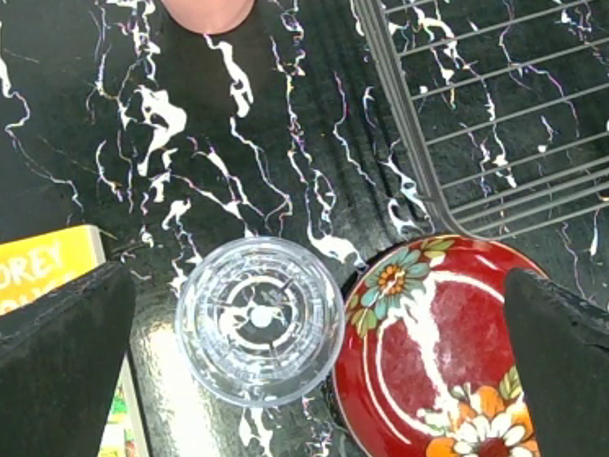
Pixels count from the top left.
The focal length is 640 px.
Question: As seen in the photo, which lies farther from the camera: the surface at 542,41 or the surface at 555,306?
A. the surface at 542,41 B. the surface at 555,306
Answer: A

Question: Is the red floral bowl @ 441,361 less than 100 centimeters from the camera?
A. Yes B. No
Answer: A

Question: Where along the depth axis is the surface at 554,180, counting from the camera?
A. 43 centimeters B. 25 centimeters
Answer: A

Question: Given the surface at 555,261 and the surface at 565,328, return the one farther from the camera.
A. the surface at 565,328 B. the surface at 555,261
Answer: B

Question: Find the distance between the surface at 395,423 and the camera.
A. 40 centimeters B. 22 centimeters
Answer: A

